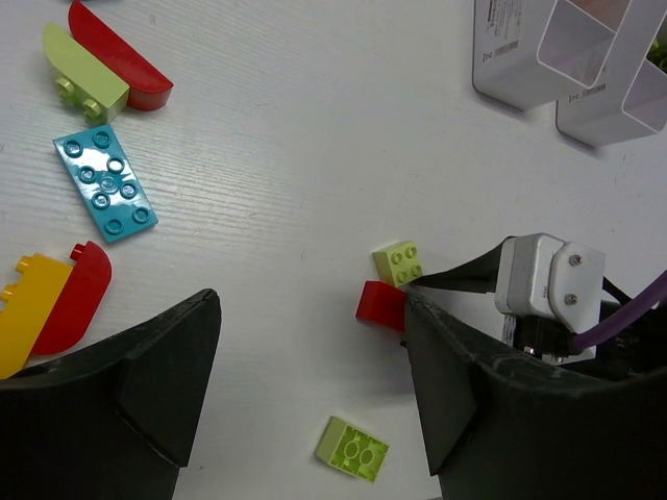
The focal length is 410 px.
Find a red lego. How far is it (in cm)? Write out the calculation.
Location: (84, 289)
Opposite edges: (55, 353), (98, 247)
Span in pixels = √((98 - 55)² + (353 - 247)²) = 114 px
Physical span ≈ 5.9 cm
Distance = focal length × physical span / span in pixels = 410 × 5.9 / 114 = 21.2 cm
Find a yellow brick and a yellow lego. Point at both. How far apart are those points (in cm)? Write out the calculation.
Yellow brick: at (397, 260), depth ≈ 33.7 cm
Yellow lego: at (87, 83), depth ≈ 22.1 cm
Offset in the image plane ≈ 21.4 cm
Depth offset = 33.7 - 22.1 = 11.6 cm
Distance = √(offset in the image plane² + depth offset²) = √(21.4² + 11.6²) = 24.3 cm
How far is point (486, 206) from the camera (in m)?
0.421
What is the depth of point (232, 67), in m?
0.295
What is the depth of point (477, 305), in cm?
40.9
